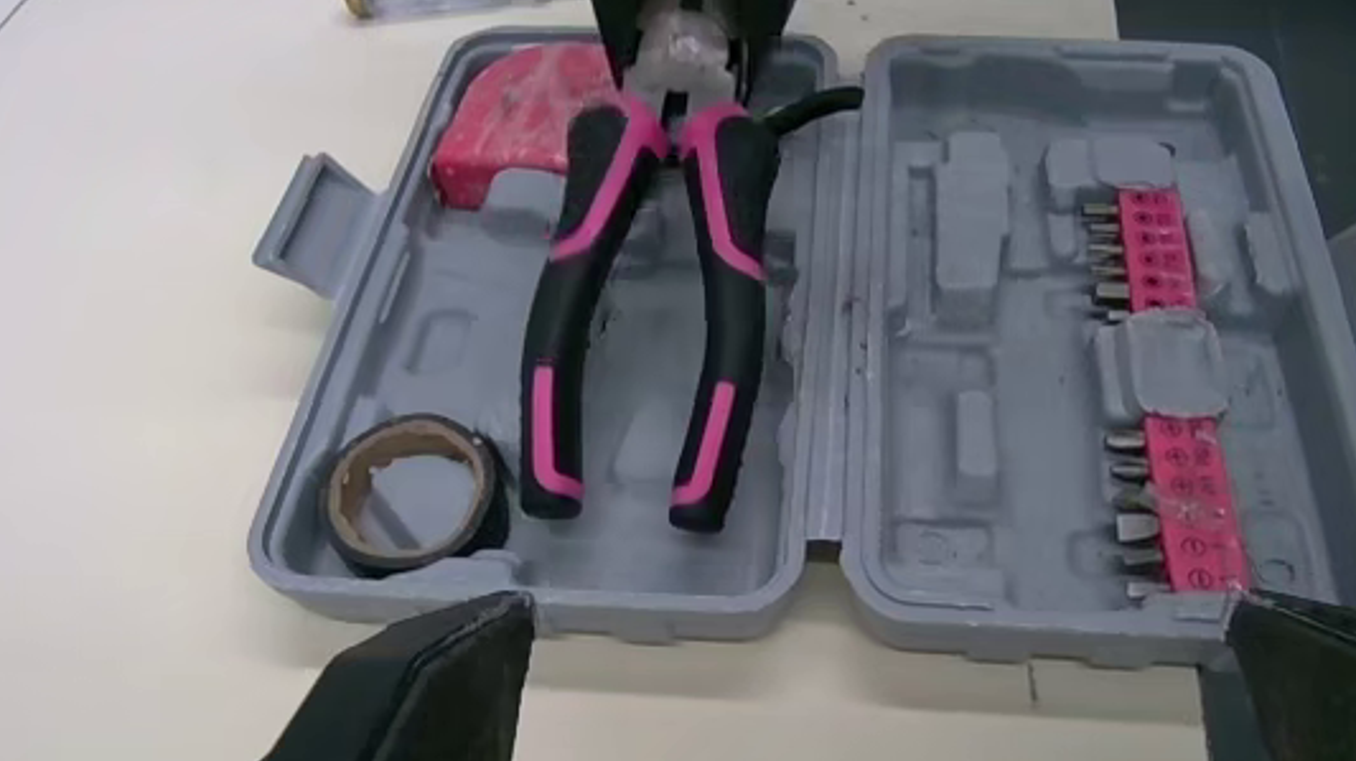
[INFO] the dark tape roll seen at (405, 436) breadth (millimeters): 40
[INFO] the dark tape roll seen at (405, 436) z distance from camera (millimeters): 231
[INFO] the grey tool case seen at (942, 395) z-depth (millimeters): 241
